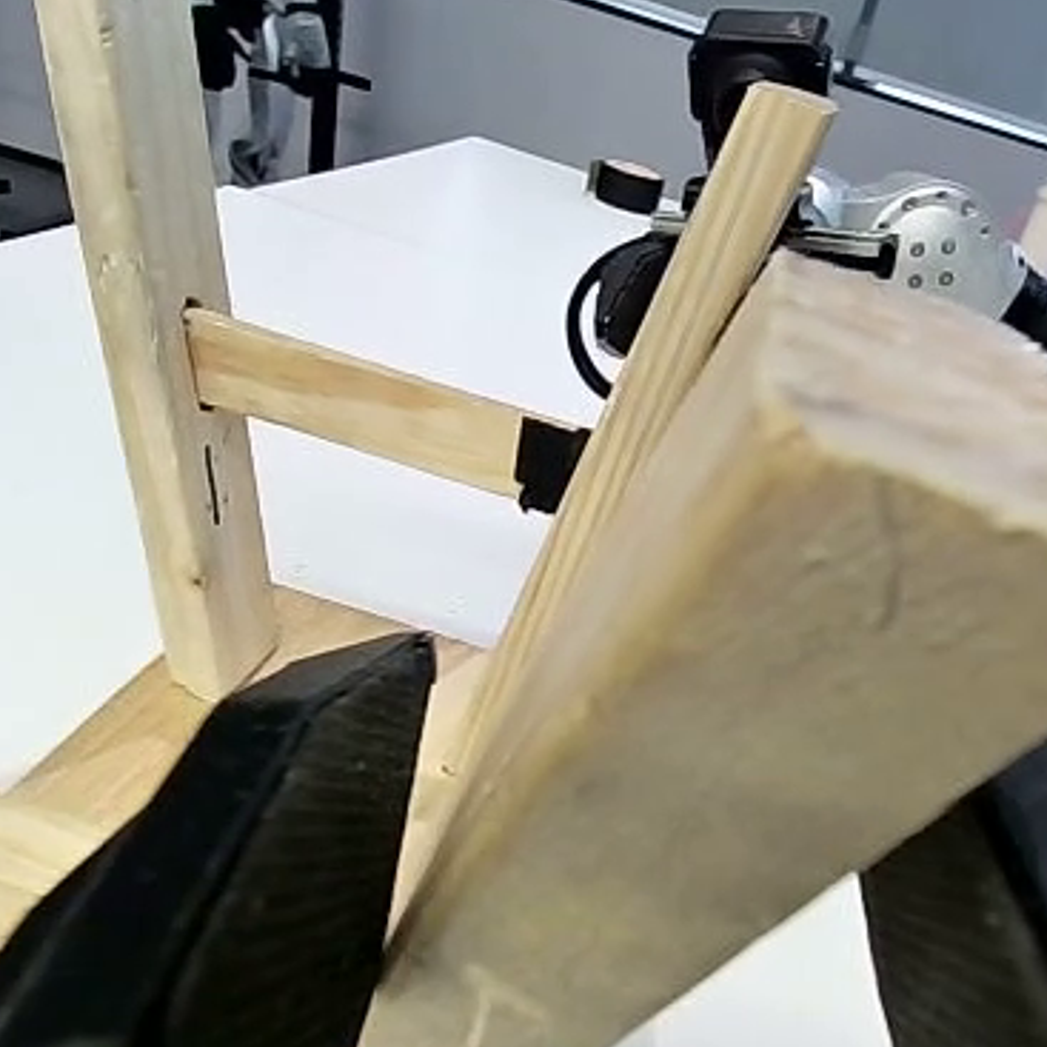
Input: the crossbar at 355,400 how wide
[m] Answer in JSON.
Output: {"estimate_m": 0.028}
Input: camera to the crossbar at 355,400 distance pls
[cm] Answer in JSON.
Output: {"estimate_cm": 25.7}
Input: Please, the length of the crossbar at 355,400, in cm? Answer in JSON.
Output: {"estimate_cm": 9.8}
